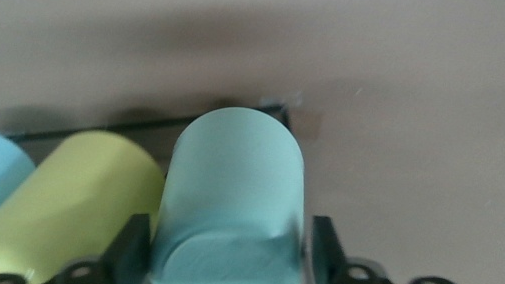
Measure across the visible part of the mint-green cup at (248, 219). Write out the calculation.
True size ≈ 5.6 cm
Opposite edges: (159, 216), (302, 222)
Apparent size = √((302 - 159)² + (222 - 216)²) = 143 px
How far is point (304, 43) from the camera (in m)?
0.28
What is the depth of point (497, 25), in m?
0.28
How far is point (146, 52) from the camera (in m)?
0.28
